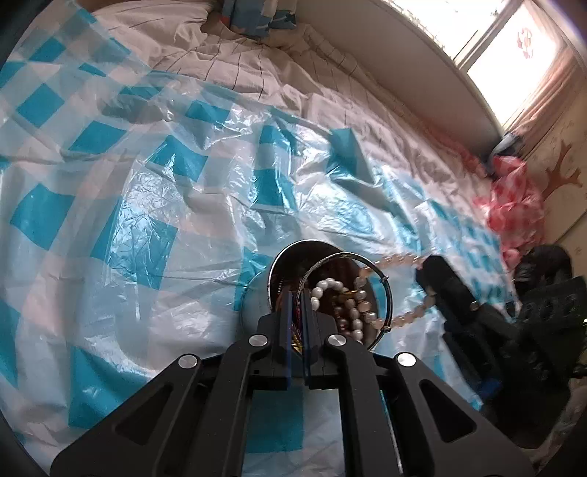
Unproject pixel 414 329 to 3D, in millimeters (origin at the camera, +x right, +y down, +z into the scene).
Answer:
(137, 101, 211)

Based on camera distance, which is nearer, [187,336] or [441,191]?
[187,336]

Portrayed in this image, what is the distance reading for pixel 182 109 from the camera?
23.7cm

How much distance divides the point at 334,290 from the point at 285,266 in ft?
0.163

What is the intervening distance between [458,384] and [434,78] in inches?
44.26

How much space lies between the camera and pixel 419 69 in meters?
0.656

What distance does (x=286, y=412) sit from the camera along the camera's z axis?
0.128 m

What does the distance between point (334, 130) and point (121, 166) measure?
33.8cm

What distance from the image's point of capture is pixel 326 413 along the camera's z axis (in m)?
0.139

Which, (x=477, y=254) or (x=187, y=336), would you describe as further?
(x=477, y=254)

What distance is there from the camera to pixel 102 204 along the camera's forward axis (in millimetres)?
126

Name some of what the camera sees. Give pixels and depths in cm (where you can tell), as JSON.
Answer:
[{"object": "pale grid-lined quilt", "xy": [257, 73], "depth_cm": 39.1}, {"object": "small round shiny metal tin", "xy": [257, 305], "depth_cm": 13.5}, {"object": "white pearl bracelet", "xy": [352, 312]}, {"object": "crinkled blue-and-white checked plastic sheet", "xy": [147, 228], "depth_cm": 14.4}, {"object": "pale pink bead strand", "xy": [398, 261]}, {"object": "thin silver metal bangle", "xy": [382, 279]}]

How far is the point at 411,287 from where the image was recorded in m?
0.261

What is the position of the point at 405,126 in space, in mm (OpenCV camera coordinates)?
(432, -427, 702)

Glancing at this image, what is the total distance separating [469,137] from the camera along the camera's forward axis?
34.40 inches

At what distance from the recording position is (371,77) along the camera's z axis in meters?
0.688

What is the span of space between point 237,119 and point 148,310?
0.909 feet
